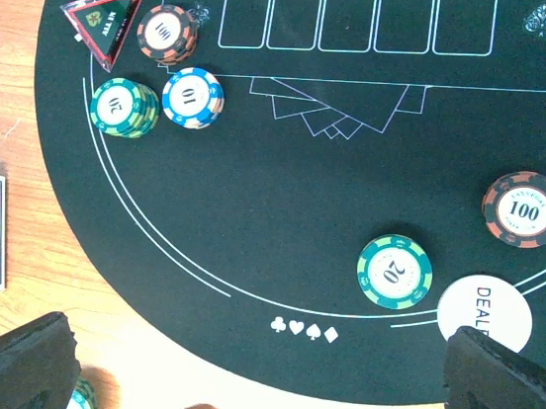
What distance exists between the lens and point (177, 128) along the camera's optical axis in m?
0.272

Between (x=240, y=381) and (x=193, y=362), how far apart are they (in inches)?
1.35

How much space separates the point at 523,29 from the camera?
0.234 metres

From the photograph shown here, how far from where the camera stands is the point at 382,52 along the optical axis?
24.9cm

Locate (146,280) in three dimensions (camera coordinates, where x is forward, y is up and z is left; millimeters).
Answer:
(265, -52, 87)

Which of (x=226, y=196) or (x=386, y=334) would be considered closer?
(x=386, y=334)

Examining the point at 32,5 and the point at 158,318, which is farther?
the point at 32,5

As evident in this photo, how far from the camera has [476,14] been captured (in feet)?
0.788

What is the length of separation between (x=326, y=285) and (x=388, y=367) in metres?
0.059

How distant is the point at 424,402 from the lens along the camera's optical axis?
22.3cm

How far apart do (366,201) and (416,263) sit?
0.158ft

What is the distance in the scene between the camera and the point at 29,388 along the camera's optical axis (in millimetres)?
73

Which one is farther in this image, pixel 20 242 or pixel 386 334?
pixel 20 242

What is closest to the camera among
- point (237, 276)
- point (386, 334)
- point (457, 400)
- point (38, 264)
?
point (457, 400)

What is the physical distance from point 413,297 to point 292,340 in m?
0.078

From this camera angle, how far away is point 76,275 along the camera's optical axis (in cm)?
27.8

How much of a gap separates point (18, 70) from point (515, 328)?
1.304 feet

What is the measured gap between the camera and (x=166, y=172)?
270 millimetres

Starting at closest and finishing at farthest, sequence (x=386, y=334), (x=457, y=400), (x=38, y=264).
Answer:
(x=457, y=400)
(x=386, y=334)
(x=38, y=264)

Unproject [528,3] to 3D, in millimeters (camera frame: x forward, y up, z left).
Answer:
(235, 120, -152)

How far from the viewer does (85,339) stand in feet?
0.890

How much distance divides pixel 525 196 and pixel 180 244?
209mm

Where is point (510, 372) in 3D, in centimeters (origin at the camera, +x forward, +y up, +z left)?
(7.1, -3.1, -4.3)
